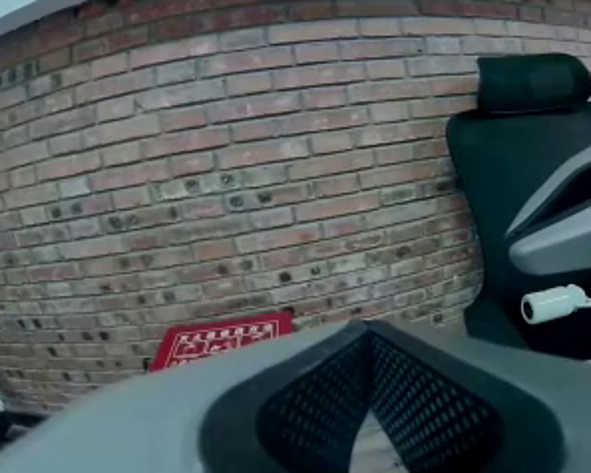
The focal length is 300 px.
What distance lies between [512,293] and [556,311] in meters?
0.13

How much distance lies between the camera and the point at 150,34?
0.65m

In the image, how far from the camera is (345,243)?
2.796 ft

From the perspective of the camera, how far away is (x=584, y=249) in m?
0.12

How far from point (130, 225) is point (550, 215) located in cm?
91.4

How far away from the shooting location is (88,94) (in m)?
0.69

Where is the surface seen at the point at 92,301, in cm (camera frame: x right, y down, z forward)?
(-63.7, 21.7, 90.5)

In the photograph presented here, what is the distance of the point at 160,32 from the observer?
25.34 inches

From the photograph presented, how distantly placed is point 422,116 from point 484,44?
0.31 metres

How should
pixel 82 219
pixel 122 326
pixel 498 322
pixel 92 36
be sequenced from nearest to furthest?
pixel 498 322 < pixel 92 36 < pixel 82 219 < pixel 122 326

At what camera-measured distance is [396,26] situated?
636 millimetres

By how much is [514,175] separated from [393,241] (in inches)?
15.27

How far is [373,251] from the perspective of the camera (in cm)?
86.4

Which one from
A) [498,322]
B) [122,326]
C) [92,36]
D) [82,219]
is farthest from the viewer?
[122,326]

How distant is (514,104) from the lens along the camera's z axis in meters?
0.57

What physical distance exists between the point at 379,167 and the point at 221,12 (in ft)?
1.91

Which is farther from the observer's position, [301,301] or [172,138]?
[301,301]

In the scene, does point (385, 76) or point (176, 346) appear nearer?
point (385, 76)

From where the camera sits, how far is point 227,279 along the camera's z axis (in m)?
0.88

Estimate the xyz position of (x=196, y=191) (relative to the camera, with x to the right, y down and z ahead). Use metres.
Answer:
(-0.264, -0.112, 0.791)

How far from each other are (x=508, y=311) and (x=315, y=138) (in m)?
0.72

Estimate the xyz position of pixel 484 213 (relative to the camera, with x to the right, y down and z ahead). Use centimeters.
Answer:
(46.3, -4.4, 64.7)

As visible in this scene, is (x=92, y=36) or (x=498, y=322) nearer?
(x=498, y=322)
